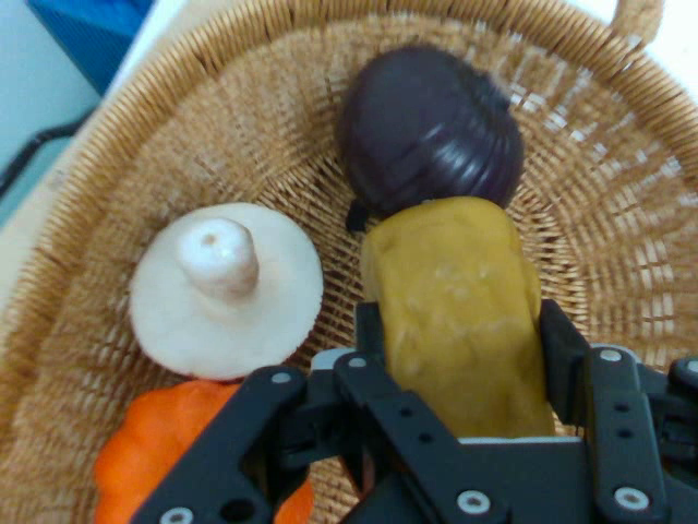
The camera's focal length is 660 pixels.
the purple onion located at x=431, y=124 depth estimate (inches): 9
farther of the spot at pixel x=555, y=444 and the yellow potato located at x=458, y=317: yellow potato located at x=458, y=317
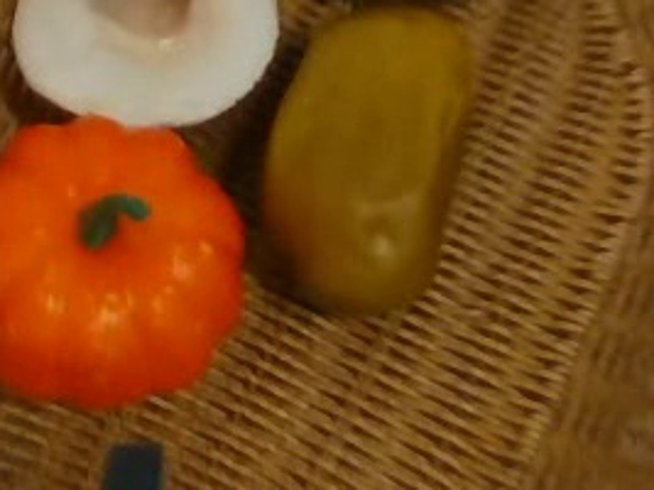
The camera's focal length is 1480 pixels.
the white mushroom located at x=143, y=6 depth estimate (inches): 17
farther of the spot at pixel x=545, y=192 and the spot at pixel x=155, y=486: spot at pixel x=545, y=192
